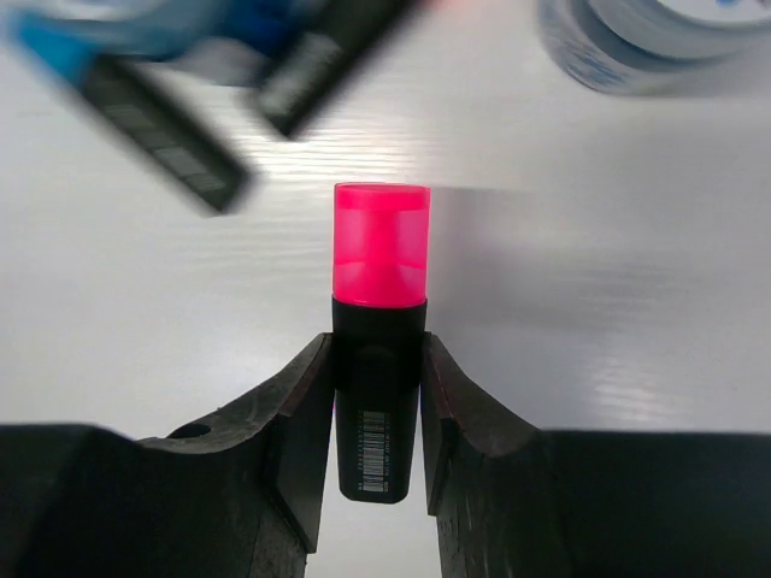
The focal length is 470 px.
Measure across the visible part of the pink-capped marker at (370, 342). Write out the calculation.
Actual size: about 2.5 cm
Opposite edges: (334, 341), (421, 344)
Size in pixels = sqrt((421 - 334)^2 + (344 - 341)^2) = 87 px
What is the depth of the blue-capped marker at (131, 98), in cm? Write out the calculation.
Actual size: about 2.4 cm
Opposite edges: (110, 124), (148, 79)
Size in pixels = sqrt((148 - 110)^2 + (124 - 79)^2) = 59 px
Distance = focal length * actual size / size in pixels = 470 * 2.4 / 59 = 19.1 cm
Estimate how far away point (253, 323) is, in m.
0.212
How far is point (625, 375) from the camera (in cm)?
19.2
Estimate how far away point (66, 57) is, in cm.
18.3
